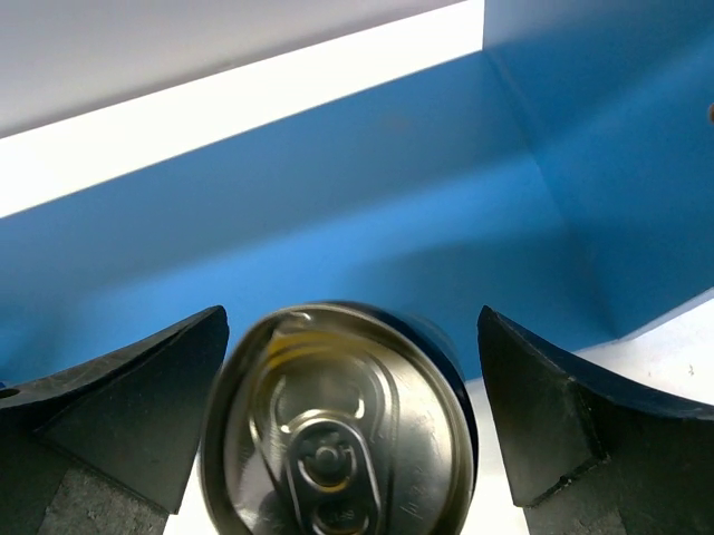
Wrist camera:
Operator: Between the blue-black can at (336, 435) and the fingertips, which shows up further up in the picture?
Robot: the fingertips
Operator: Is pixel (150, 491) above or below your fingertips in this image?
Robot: below
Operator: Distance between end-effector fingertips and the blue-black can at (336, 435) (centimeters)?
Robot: 4.7 centimeters
